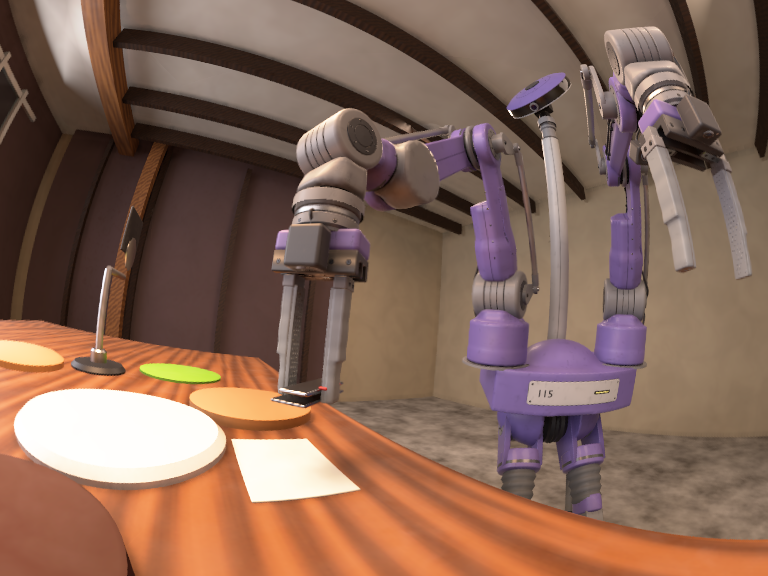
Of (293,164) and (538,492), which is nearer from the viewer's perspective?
(538,492)

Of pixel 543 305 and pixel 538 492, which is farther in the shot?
pixel 543 305

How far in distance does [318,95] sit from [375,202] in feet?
6.621

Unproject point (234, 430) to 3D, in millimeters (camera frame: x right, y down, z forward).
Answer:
(-178, 170, 298)

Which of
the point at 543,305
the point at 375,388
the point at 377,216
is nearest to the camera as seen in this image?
the point at 543,305

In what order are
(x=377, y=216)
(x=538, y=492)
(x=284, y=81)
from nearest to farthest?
(x=538, y=492) < (x=284, y=81) < (x=377, y=216)

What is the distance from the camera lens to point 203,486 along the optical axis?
6.38 inches

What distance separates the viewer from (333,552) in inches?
4.84

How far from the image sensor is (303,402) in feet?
0.716

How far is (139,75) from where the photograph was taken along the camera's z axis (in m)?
1.448

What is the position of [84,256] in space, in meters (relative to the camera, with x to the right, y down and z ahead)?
(-3.070, -0.323, 1.958)

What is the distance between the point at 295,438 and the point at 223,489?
150 mm

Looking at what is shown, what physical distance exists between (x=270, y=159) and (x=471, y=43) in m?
2.306

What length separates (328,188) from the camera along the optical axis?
0.803 ft

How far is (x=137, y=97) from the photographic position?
156.6 centimetres

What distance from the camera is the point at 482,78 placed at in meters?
1.711

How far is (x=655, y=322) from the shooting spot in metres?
2.049

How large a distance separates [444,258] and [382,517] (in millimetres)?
4798

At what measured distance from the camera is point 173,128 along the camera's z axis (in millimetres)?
2259

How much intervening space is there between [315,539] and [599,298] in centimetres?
342.2

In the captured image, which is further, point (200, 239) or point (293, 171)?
point (293, 171)

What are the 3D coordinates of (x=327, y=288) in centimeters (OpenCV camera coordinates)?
(-67.5, 0.6, 353.4)

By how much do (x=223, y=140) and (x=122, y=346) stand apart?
2747mm
